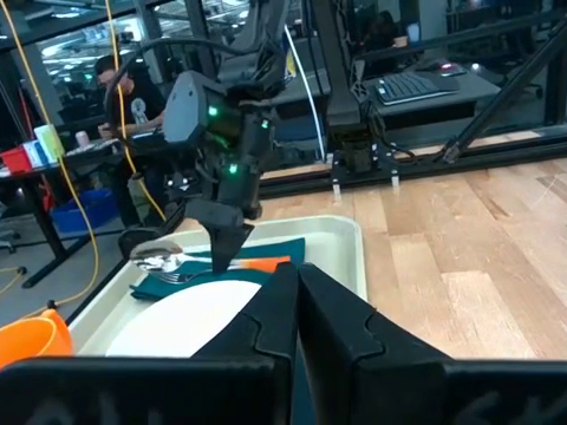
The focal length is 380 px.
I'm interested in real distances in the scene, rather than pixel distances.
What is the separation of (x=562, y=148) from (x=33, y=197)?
303.0 cm

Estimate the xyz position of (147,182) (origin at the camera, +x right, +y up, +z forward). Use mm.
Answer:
(-750, 165, 2064)

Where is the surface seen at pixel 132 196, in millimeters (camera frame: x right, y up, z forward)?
(-1061, 112, 2637)

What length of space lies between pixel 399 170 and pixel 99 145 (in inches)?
74.28

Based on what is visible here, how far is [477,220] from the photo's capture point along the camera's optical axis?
54.3cm

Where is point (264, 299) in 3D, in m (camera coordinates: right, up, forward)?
(-0.004, -0.018, 0.081)

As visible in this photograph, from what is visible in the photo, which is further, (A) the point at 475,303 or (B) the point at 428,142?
(B) the point at 428,142

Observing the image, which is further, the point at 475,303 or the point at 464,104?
the point at 464,104

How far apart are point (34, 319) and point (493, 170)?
71.6cm

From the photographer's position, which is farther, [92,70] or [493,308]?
[92,70]

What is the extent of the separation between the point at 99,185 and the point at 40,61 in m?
1.293

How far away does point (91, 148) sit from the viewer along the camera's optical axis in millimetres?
2101

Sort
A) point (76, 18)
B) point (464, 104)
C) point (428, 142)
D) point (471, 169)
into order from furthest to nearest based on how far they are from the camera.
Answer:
point (76, 18), point (464, 104), point (428, 142), point (471, 169)

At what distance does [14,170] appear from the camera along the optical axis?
6.934 feet

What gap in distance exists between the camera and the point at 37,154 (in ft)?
6.901

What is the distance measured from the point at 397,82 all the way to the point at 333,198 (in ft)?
2.413

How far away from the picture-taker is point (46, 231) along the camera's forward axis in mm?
2765

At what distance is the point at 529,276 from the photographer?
0.420m

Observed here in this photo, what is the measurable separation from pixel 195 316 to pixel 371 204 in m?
0.395

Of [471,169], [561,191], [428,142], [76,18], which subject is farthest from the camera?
[76,18]

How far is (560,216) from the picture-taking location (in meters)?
0.517

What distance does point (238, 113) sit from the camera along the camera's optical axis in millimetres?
412

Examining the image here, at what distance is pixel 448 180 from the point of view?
0.689m
